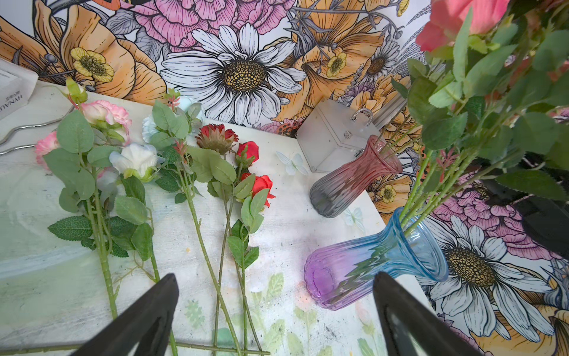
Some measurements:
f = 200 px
From the end effector fingertips to the pink ruffled bloom at (445,24) it is 29 cm.
The approach depth from the fingertips to the pink rose at (46,145) is about 18 cm.
You point straight at the pink rose at (46,145) after moving 30 cm left and 0 cm up.
